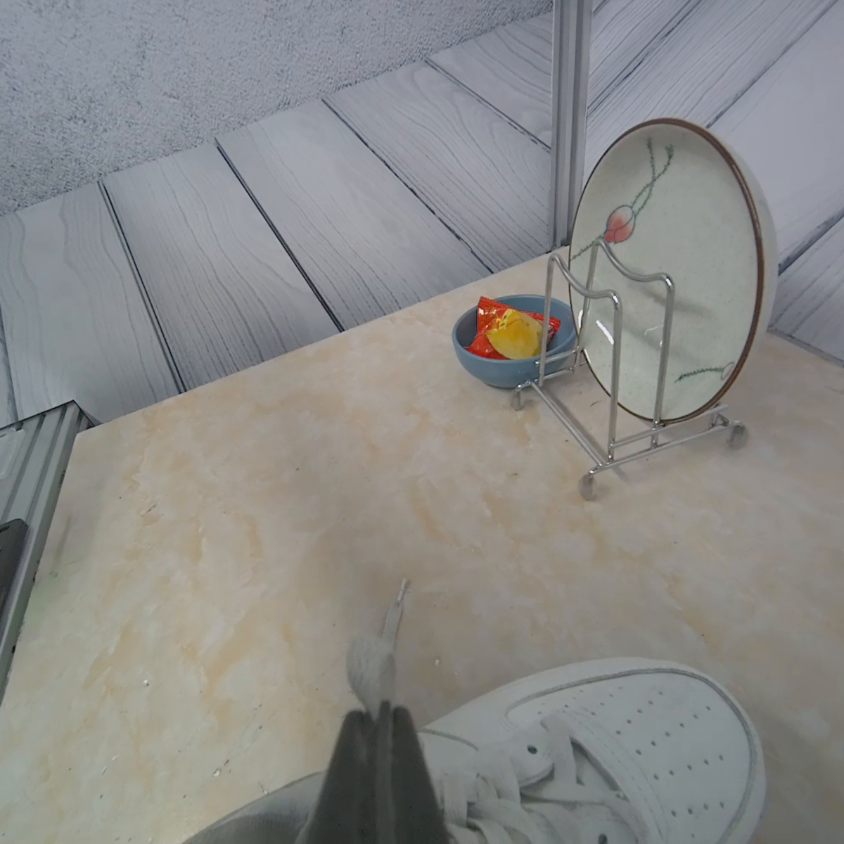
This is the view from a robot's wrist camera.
Query: Cropping away the half of the image without the shoe at column 608, row 751, which half would be kept, right or left?
Result: Right.
Query: Is the plate at column 674, row 206 less or more of a hazard to an arm working on the left side of the view than to one on the right?
Result: Less.
